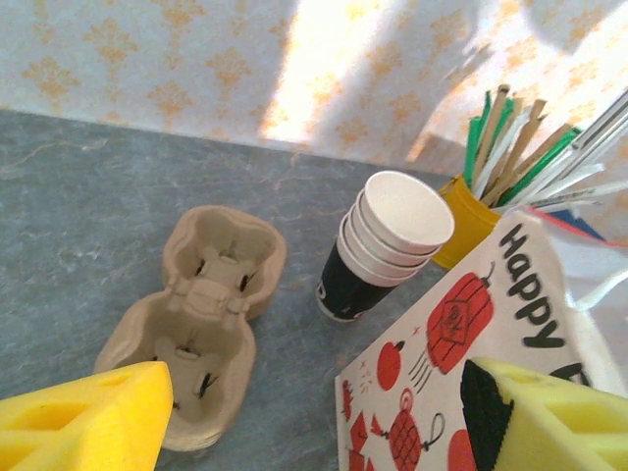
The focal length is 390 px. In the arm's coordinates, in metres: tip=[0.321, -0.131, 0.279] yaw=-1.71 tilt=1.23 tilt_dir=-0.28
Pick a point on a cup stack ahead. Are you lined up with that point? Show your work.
Cup stack ahead: pixel (379, 243)
Going straight down, the gripper lands: below the image
Gap right in the image ≈ 0.103 m
Gap up in the image ≈ 0.180 m
Image right, in the arm's axes = (cos(yaw), sin(yaw)) = (cos(-1.71), sin(-1.71)) = (-0.139, -0.990)
Image up, in the arm's axes = (-sin(yaw), cos(yaw)) = (0.990, -0.139)
Move = gap right * image right + gap up * image up = 0.103 * (-0.139, -0.990) + 0.180 * (0.990, -0.139) = (0.164, -0.127) m
Goal = tip + move = (0.321, -0.131) + (0.164, -0.127) = (0.485, -0.258) m
Length of the move = sqrt(0.164^2 + (-0.127)^2) = 0.207 m
Lined up (within 0.02 m)? 0.207 >= 0.02, so no
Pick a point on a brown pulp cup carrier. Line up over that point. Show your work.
Brown pulp cup carrier: pixel (196, 314)
Going straight down, the gripper lands: below the image
Gap right in the image ≈ -0.027 m
Gap up in the image ≈ 0.128 m
Image right, in the arm's axes = (cos(yaw), sin(yaw)) = (cos(-1.71), sin(-1.71)) = (-0.139, -0.990)
Image up, in the arm's axes = (-sin(yaw), cos(yaw)) = (0.990, -0.139)
Move = gap right * image right + gap up * image up = -0.027 * (-0.139, -0.990) + 0.128 * (0.990, -0.139) = (0.130, 0.009) m
Goal = tip + move = (0.321, -0.131) + (0.130, 0.009) = (0.451, -0.122) m
Length of the move = sqrt(0.130^2 + 0.009^2) = 0.130 m
Already lined up (within 0.02 m)? 0.130 >= 0.02, so no
